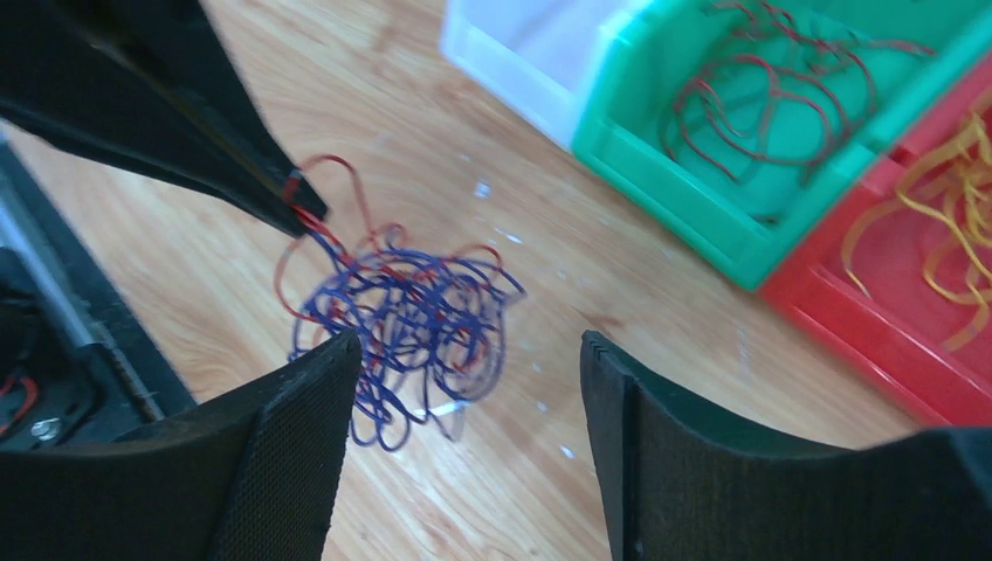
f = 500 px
- So in this frame, is the gripper off to the left or the right of the green plastic bin seen at (704,205)?
a) right b) left
- b
- Moving 0.2 m along the pointing direction, do the gripper's fingertips undershoot the green plastic bin seen at (704,205)?
a) No b) Yes
- a
- Select left or right: which side of the hand is the red plastic bin seen at (887,330) on in the photo?
a) right b) left
- a
- Is advancing the gripper 0.046 m enough to take its fingertips past the red plastic bin seen at (887,330)?
a) Yes b) No
- a
- Down or up in the picture: which way must the green plastic bin seen at (704,205) go to end up at the red plastic bin seen at (887,330)?
a) down b) up
- a
